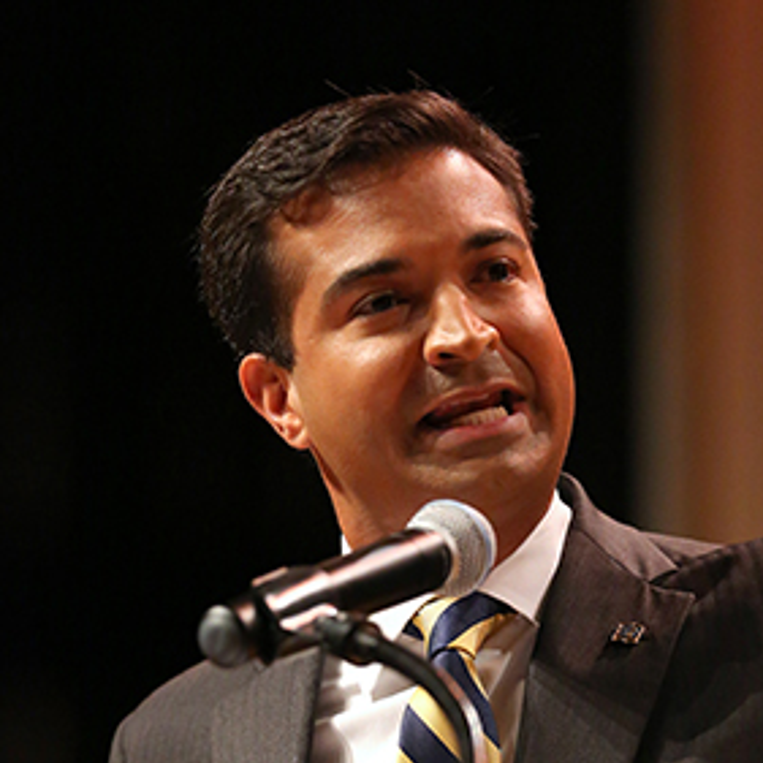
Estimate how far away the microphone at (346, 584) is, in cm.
478.3
